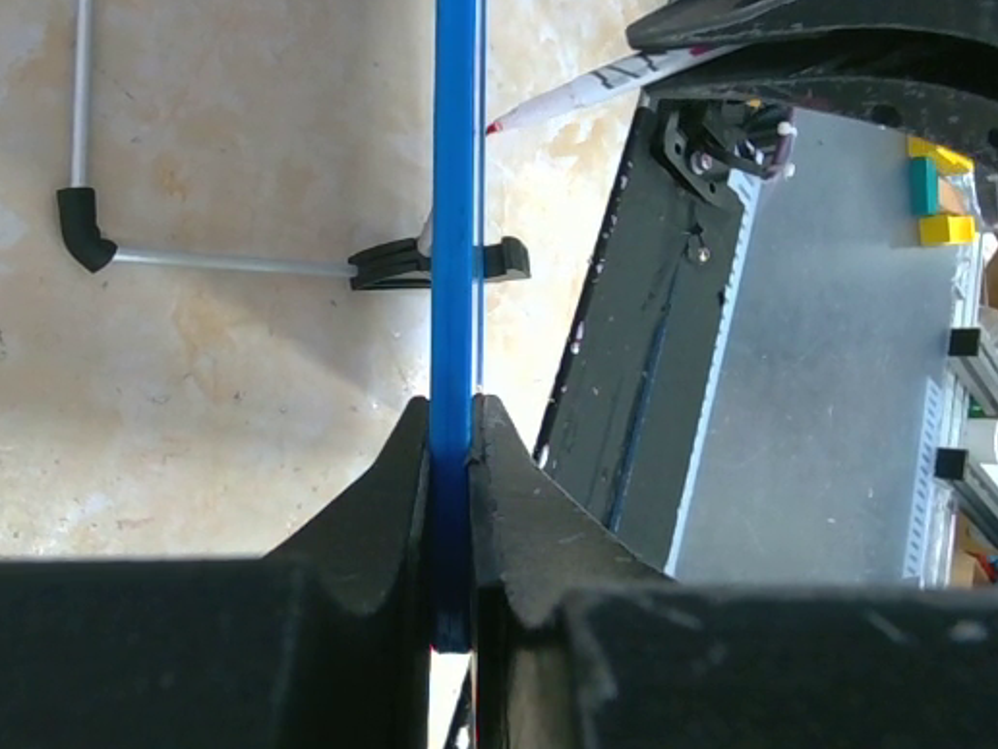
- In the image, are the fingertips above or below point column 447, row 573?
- In the image, the fingertips are above point column 447, row 573.
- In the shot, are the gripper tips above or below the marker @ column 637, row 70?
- The gripper tips appear below the marker @ column 637, row 70 in the shot.
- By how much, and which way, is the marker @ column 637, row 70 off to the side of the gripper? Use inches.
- Maybe 2.3 in right.
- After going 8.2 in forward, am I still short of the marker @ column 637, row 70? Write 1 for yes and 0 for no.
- 0
